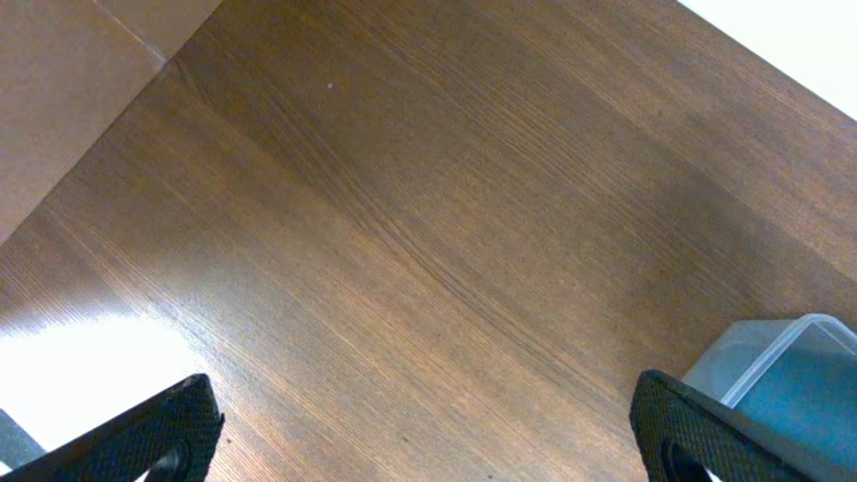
the container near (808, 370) distance from fingertips	440 mm
